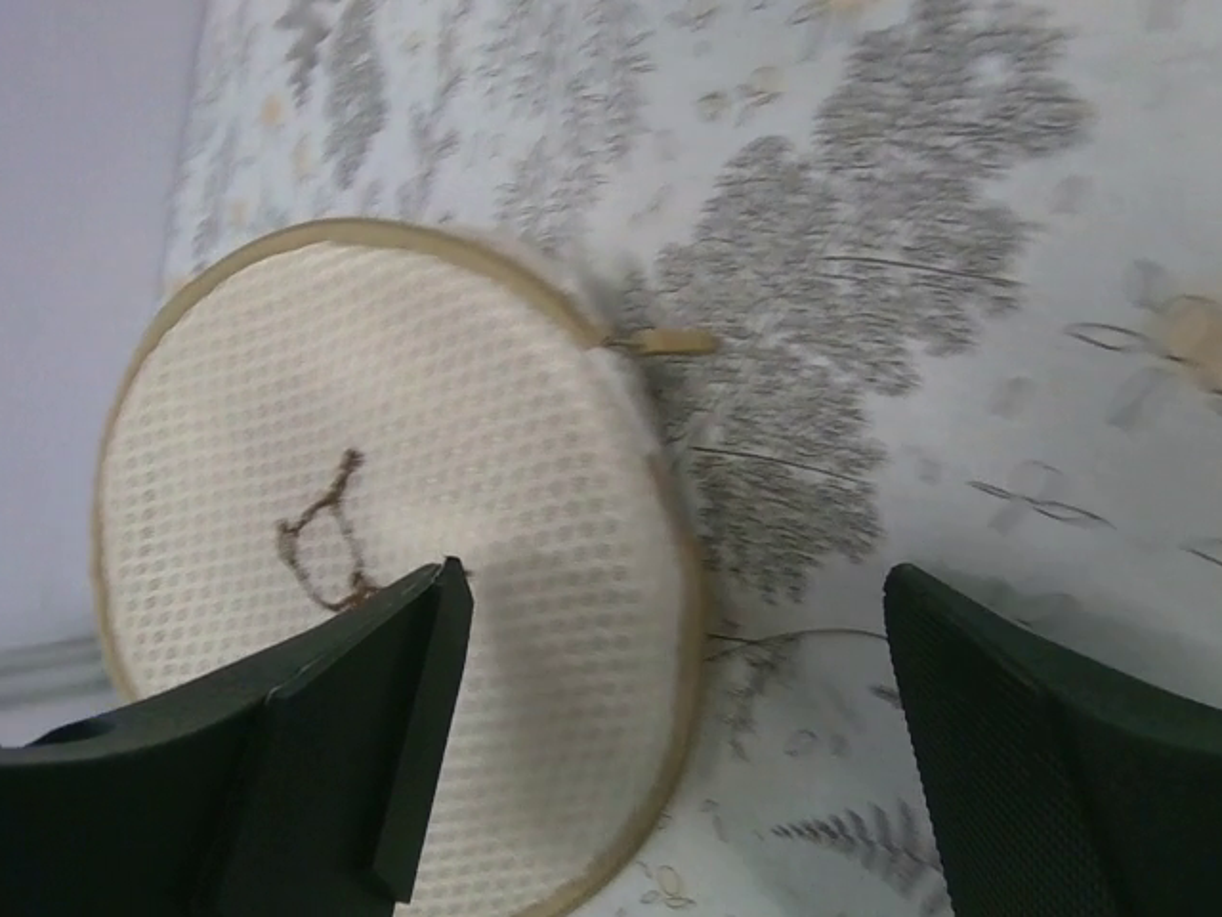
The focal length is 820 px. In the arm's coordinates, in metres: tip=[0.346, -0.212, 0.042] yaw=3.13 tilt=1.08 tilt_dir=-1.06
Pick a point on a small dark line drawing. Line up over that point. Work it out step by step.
Small dark line drawing: at (1033, 491)
Where the gripper would land: (776, 556)
Error right in the picture ≈ 0.053 m
Error up in the picture ≈ 0.016 m
Picture right, in the arm's axes = (cos(yaw), sin(yaw)) = (cos(3.13), sin(3.13)) = (-1.000, 0.012)
Picture up, in the arm's axes = (-sin(yaw), cos(yaw)) = (-0.012, -1.000)
Move = error right · picture right + error up · picture up = 0.053 · (-1.000, 0.012) + 0.016 · (-0.012, -1.000) = (-0.053, -0.015) m
Target = tip + move = (0.346, -0.212) + (-0.053, -0.015) = (0.293, -0.227) m
Length of the move = √((-0.053)² + (-0.015)²) = 0.055 m
Lined up already (within 0.02 m)? 0.055 ≥ 0.02, so no
